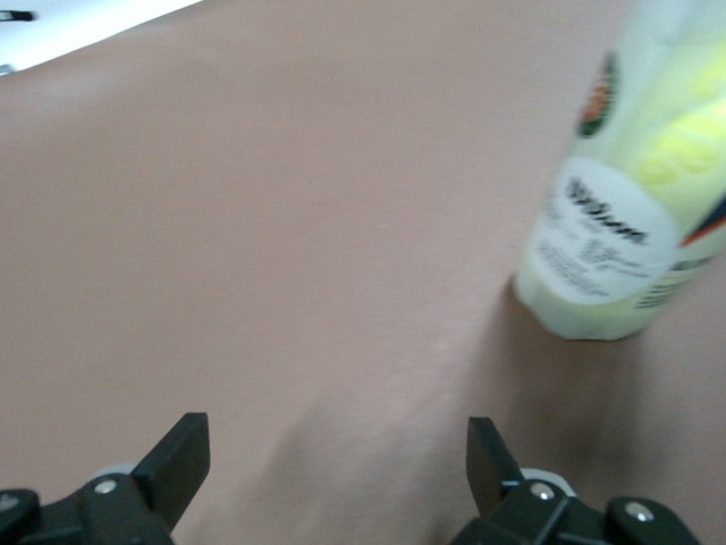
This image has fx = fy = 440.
How far into the scene is the can at pixel (626, 217), counting from the camera? Use a full sentence. -> Seen from the camera, the can at pixel (626, 217) lies at a depth of 16.3 centimetres.
What depth does the camera see point (678, 444) at? Use a full sentence. -> The camera is separated from point (678, 444) by 20.0 centimetres.
So how far away from us is point (472, 436) in this picture? Use a full sentence. -> Measured from the camera, point (472, 436) is 14.2 centimetres away.
Guess how far point (555, 231) is from the lens. Use a full sentence. -> The distance between the lens and point (555, 231) is 19.7 centimetres.
